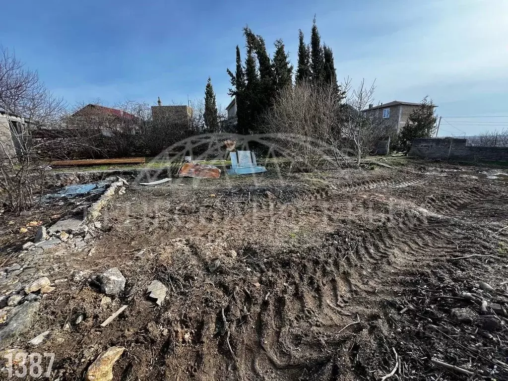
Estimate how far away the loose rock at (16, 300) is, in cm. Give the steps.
Opposite edges: (7, 305), (22, 295)
Real span ~ 18.2 cm
Span in the image = sqrt((22 - 7)**2 + (305 - 295)**2) = 18 px
Focal length ~ 230 px
Depth = focal length * real span / span in the image = 230 * 18.2 / 18 = 232.6 cm
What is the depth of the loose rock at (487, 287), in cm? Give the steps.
Opposite edges: (479, 284), (494, 290)
Real span ~ 16.0 cm
Span in the image = sqrt((494 - 479)**2 + (290 - 284)**2) = 16 px
Depth = focal length * real span / span in the image = 230 * 16.0 / 16 = 230.0 cm
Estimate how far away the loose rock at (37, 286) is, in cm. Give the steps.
Opposite edges: (24, 291), (49, 279)
Real span ~ 29.9 cm
Span in the image = sqrt((49 - 24)**2 + (291 - 279)**2) = 28 px
Depth = focal length * real span / span in the image = 230 * 29.9 / 28 = 245.6 cm
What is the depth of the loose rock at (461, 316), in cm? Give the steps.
Opposite edges: (450, 315), (475, 314)
Real span ~ 20.7 cm
Span in the image = sqrt((475 - 450)**2 + (315 - 314)**2) = 25 px
Depth = focal length * real span / span in the image = 230 * 20.7 / 25 = 190.4 cm
